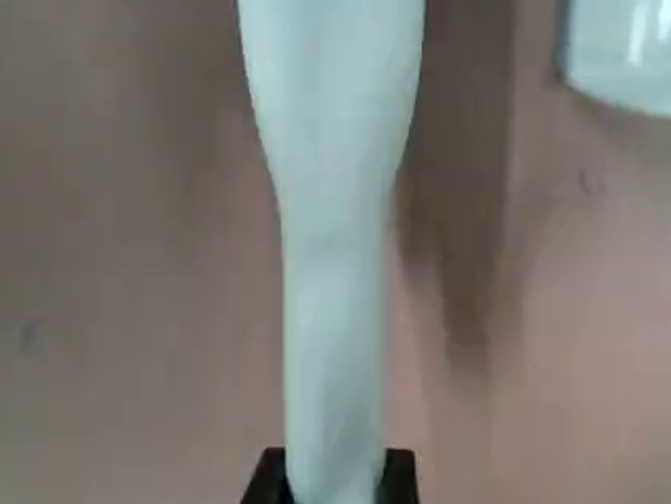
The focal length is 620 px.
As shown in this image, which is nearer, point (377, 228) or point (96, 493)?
point (377, 228)

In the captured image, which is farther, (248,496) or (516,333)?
(516,333)

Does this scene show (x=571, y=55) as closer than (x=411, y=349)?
Yes

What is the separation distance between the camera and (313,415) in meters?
0.143

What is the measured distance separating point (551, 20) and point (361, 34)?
7.6cm

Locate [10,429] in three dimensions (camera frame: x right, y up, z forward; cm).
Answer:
(-12.6, -6.9, 24.5)

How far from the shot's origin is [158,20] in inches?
7.00

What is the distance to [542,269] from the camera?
0.202 metres

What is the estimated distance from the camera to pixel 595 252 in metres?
0.200

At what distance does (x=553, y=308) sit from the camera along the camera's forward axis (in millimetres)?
208

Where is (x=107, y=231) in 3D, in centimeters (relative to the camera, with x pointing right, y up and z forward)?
(-7.3, 0.7, 20.6)

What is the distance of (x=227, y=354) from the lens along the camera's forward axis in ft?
0.730

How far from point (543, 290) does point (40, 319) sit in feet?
0.572

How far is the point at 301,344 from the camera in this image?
14.2cm

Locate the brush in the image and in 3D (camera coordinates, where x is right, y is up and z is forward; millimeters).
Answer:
[333, 207], at (0, 10, 137)

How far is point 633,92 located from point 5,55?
0.596 feet

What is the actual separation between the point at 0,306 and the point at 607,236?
207mm

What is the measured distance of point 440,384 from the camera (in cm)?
22.3
